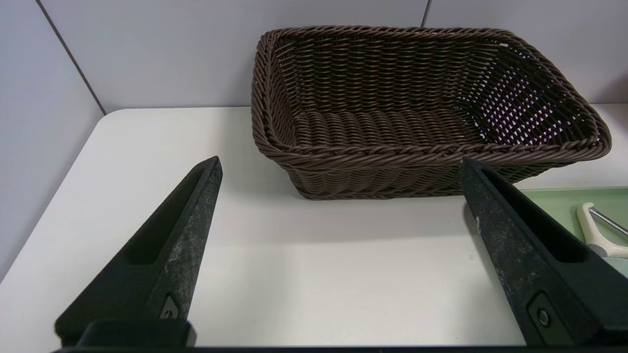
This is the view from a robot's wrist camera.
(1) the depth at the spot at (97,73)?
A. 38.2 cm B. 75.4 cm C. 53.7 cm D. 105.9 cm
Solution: A. 38.2 cm
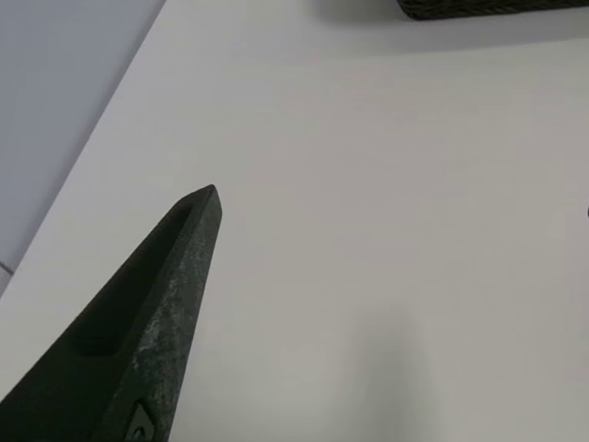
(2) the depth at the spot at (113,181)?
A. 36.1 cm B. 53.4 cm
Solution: A. 36.1 cm
